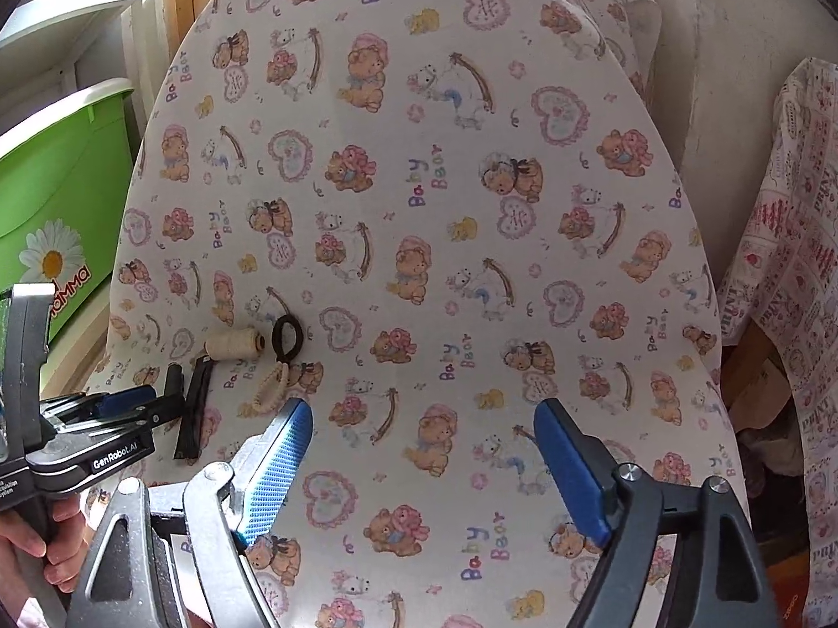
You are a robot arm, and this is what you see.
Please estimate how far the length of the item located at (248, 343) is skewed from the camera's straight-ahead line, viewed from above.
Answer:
89°
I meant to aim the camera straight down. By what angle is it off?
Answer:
48°
